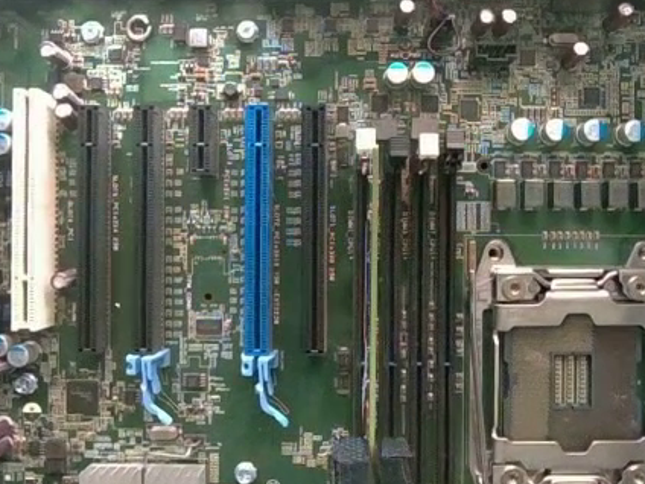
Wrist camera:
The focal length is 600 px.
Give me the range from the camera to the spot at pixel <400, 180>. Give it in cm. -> 22.1 cm
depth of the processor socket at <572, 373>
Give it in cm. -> 22.0 cm
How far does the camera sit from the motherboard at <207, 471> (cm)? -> 22.7 cm
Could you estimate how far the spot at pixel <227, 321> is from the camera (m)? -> 0.227 m
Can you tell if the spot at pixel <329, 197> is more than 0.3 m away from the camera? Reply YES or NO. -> NO
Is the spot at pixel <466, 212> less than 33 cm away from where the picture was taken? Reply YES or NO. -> YES
